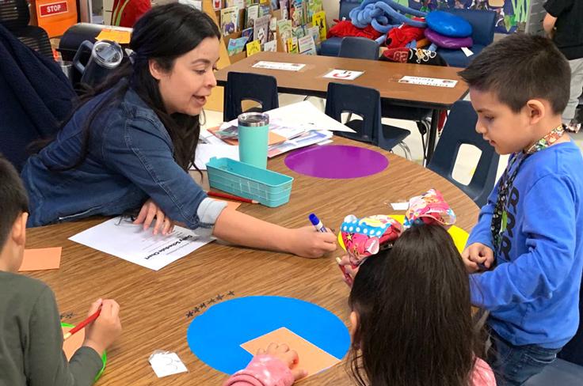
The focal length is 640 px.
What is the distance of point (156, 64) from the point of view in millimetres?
1642

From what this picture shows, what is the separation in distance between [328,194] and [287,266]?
434mm

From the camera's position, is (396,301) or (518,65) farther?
(518,65)

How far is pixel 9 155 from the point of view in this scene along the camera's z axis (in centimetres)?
208

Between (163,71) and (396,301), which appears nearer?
(396,301)

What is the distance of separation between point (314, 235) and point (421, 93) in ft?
6.63

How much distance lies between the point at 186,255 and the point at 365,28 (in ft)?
17.9

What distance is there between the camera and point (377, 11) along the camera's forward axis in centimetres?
648

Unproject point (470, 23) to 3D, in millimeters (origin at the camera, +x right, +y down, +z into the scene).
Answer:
(1684, -1602, 6062)

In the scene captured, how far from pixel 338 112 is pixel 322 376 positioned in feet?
7.52

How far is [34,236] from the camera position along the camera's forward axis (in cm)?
160

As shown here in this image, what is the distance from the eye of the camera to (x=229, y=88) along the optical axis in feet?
11.5

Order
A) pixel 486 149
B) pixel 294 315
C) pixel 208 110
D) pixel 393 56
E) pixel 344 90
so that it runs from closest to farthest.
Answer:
pixel 294 315
pixel 486 149
pixel 344 90
pixel 393 56
pixel 208 110

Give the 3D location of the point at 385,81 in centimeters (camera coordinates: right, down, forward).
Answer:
(52, -63, 359)

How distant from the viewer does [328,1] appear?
7250 millimetres

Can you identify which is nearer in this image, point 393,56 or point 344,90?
point 344,90

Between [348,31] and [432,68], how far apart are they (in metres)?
2.95

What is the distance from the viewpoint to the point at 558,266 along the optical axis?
1287mm

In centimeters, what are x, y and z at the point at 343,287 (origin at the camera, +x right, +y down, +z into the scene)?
(11, 21, 142)

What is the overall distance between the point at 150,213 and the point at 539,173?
36.7 inches

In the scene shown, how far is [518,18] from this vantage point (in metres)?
6.38

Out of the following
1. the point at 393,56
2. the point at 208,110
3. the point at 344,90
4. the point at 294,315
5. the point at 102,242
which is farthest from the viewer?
the point at 208,110

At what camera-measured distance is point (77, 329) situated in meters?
1.16
